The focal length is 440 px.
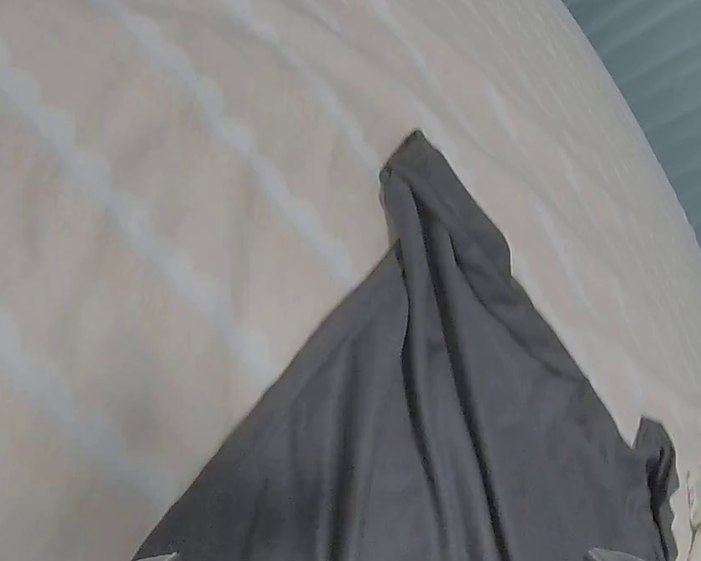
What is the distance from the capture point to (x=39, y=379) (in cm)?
14.5

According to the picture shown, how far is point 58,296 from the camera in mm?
159

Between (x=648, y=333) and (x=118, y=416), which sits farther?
(x=648, y=333)

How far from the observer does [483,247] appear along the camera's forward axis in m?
0.307

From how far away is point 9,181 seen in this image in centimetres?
16.0

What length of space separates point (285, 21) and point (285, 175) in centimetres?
12.9

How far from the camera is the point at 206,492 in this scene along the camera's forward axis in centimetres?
15.9

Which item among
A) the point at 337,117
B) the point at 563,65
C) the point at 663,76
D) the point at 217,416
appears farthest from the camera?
the point at 663,76

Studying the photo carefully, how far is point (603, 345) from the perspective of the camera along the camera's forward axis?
1.370 ft

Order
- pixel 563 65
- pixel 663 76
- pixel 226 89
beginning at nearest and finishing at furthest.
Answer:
pixel 226 89
pixel 563 65
pixel 663 76

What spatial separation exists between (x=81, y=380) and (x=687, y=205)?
179.2 cm

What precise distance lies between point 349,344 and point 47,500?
0.154 meters

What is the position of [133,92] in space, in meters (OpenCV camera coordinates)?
(-0.110, -0.098, 0.206)

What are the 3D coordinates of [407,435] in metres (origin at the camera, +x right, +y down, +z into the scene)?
(0.031, 0.084, 0.225)

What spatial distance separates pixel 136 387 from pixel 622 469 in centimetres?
43.7

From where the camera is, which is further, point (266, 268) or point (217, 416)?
point (266, 268)

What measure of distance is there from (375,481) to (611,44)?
1.544m

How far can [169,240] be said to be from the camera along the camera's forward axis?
0.641 feet

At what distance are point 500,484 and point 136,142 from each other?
0.955 feet

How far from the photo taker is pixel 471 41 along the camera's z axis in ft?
1.532

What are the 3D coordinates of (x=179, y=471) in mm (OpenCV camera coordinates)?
(-72, 77, 162)

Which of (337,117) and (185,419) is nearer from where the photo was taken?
(185,419)

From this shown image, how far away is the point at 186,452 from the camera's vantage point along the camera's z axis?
0.167m
